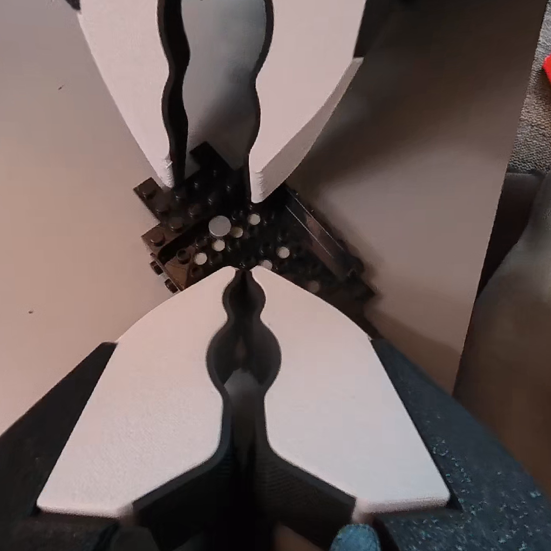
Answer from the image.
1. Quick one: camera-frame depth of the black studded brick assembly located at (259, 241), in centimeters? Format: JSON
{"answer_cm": 15.2}
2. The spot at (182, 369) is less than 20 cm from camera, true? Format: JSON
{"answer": true}
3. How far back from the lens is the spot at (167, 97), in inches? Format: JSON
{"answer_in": 4.8}
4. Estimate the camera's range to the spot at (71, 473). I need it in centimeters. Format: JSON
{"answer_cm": 6.5}
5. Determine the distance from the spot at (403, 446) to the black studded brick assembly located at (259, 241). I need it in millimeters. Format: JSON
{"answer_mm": 93}
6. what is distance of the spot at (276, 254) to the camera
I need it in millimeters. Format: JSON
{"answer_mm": 152}
